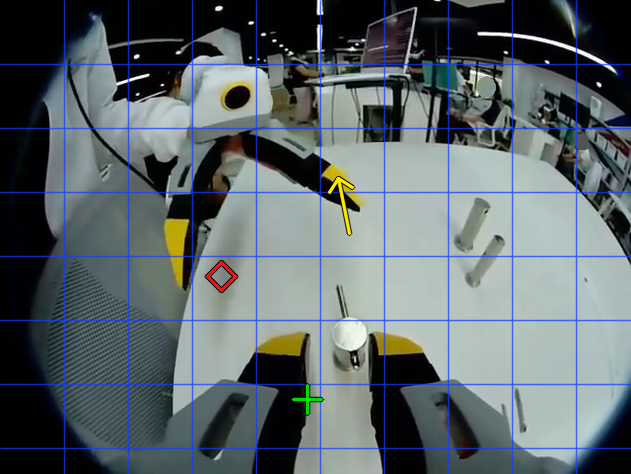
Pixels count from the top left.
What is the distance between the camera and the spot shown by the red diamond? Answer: 21.5 cm.
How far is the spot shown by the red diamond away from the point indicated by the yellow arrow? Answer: 16.8 cm.
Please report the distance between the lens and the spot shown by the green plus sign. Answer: 12.5 cm.
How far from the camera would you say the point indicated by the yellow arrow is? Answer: 18.4 cm.
